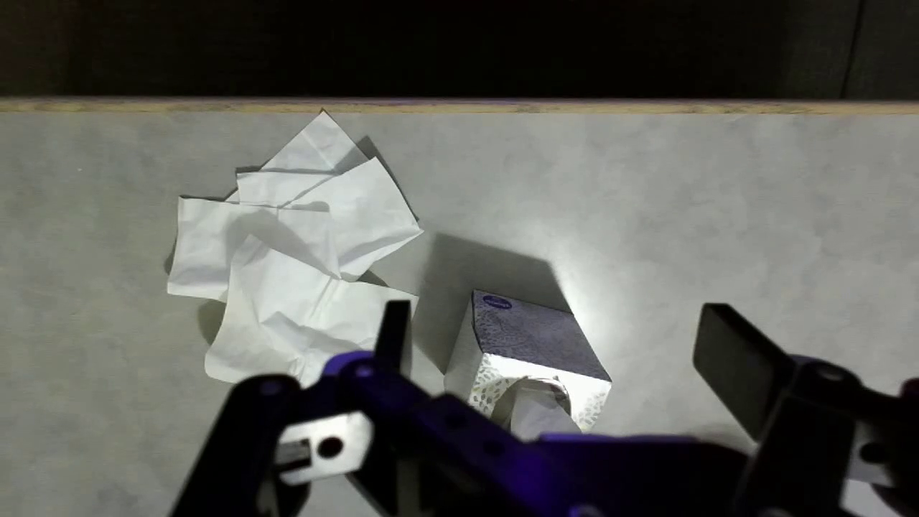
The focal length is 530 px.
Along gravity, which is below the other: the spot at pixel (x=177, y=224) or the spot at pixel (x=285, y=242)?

The spot at pixel (x=177, y=224)

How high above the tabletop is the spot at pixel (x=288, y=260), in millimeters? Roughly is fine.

~60 millimetres

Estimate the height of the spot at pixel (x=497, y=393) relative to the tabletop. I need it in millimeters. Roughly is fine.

~139 millimetres

